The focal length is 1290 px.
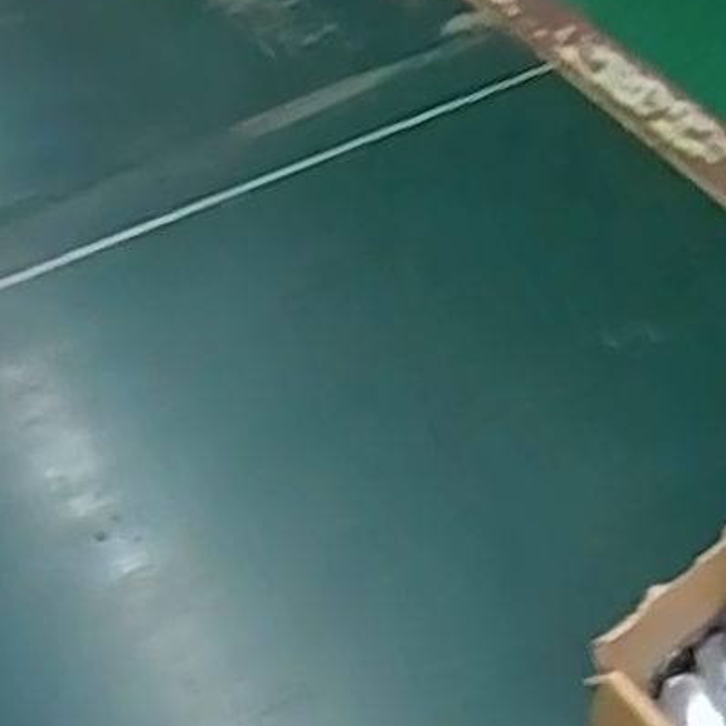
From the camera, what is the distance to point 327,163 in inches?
23.43

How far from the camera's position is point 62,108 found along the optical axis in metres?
0.636

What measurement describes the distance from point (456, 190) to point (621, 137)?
0.095 meters

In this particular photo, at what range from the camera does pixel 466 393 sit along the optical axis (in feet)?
1.644

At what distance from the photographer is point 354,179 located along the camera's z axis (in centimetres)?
58.7

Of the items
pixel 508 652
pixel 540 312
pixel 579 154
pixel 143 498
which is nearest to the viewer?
pixel 508 652

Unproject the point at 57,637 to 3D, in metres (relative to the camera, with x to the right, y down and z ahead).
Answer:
(-0.102, 0.092, 0.442)

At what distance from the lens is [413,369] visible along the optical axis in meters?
0.511

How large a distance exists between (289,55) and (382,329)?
0.639 ft

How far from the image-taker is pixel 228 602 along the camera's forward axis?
0.453m

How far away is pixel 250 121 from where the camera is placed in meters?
0.620

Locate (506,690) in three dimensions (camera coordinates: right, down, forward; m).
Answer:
(0.047, 0.107, 0.424)

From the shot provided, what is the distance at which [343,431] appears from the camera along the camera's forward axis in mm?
494

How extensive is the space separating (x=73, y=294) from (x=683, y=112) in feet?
1.000

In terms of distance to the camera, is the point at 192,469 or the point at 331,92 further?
the point at 331,92

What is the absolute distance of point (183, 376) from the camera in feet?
1.682

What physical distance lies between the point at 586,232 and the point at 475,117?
0.326ft

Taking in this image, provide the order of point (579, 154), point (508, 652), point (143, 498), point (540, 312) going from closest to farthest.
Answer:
point (508, 652) → point (143, 498) → point (540, 312) → point (579, 154)

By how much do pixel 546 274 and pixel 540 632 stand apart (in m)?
0.170

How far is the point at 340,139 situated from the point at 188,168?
0.072m

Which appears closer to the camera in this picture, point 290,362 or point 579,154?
point 290,362

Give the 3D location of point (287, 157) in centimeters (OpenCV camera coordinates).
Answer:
(-3.5, -9.5, 60.1)

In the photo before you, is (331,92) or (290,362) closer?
(290,362)
